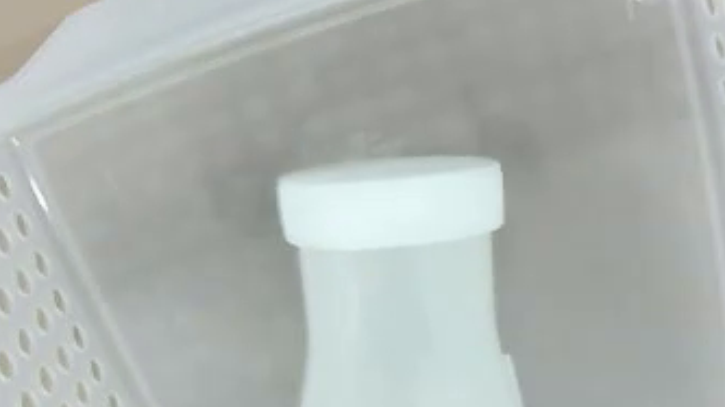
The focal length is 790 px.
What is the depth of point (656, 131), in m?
0.21
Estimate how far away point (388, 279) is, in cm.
16.9
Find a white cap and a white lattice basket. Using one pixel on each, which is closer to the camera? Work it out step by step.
White cap: pixel (408, 201), depth ≈ 16.1 cm
White lattice basket: pixel (654, 38), depth ≈ 19.6 cm
Comparison: 16.1 < 19.6
Closer to the camera: white cap
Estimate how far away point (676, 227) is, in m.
0.22
